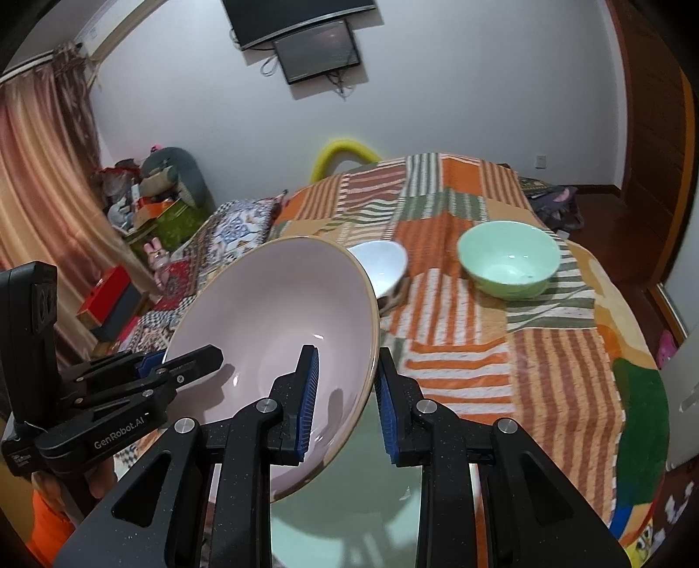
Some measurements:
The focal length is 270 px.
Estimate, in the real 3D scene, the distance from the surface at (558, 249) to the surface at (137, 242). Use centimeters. 189.4
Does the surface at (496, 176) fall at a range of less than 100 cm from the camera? yes
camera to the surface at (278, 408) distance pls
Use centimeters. 7.6
